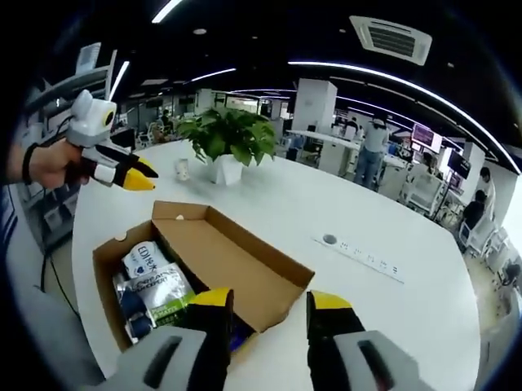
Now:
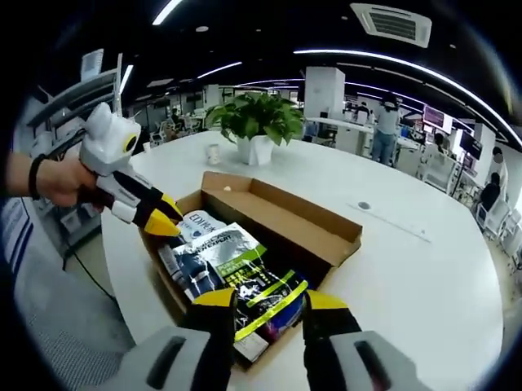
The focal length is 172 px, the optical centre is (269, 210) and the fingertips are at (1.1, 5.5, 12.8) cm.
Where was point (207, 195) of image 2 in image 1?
[155, 228]
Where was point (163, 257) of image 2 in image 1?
[115, 286]
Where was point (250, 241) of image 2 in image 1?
[184, 286]
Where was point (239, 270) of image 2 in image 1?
[169, 315]
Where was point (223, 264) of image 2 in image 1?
[156, 307]
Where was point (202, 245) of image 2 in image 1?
[142, 284]
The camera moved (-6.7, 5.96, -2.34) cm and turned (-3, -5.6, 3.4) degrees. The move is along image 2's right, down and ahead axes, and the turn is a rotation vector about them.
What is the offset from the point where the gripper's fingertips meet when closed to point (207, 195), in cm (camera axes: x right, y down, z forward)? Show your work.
Match in image 1: (155, 228)
Lens distortion: too large to triangulate
Estimated depth ≈ 32.4 cm
Right of the camera ≈ -12.2 cm
Down from the camera ≈ -3.0 cm
Offset = (right, down, depth) - fingertips = (-12.2, -3.0, 32.4) - (1.1, 5.5, 12.8) = (-13.3, -8.5, 19.6) cm
Between the fingers? no
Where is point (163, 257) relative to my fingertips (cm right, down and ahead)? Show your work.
Match in image 1: (115, 286)
Lens distortion: too large to triangulate
Estimated depth ≈ 25.4 cm
Right of the camera ≈ -18.7 cm
Down from the camera ≈ 8.3 cm
Offset = (right, down, depth) - fingertips = (-18.7, 8.3, 25.4) - (1.1, 5.5, 12.8) = (-19.8, 2.8, 12.6) cm
Between the fingers? no
